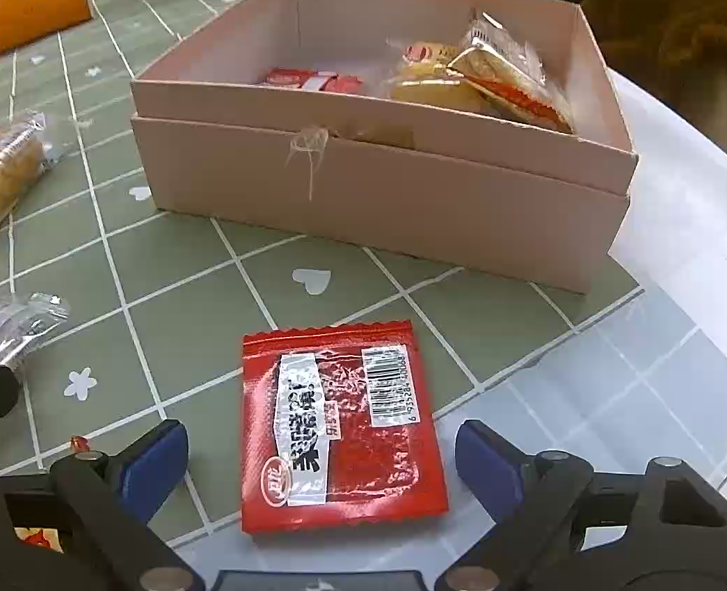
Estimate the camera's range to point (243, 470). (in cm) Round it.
15 cm.
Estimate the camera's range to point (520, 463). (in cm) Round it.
10 cm.
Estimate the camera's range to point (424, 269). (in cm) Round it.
21 cm.
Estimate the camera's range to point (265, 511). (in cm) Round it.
14 cm.
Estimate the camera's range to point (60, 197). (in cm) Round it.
25 cm.
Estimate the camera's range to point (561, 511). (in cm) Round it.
7 cm.
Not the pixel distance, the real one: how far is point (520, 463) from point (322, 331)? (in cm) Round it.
10 cm.
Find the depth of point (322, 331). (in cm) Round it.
18 cm.
